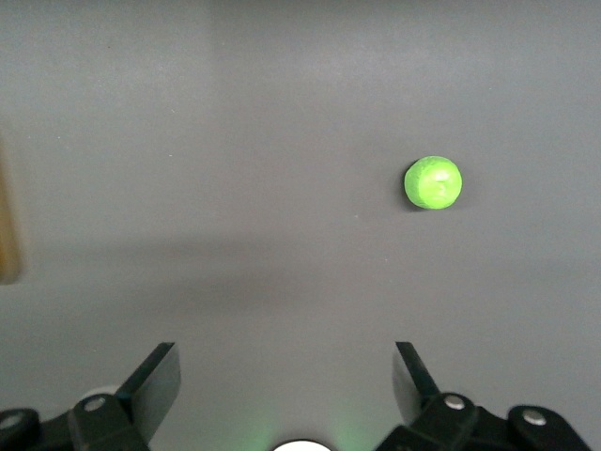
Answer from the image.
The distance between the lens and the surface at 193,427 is 25.9 inches.
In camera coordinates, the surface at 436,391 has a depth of 4.5 inches.
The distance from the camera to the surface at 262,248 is 22.4 inches.
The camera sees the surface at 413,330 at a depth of 23.9 inches.
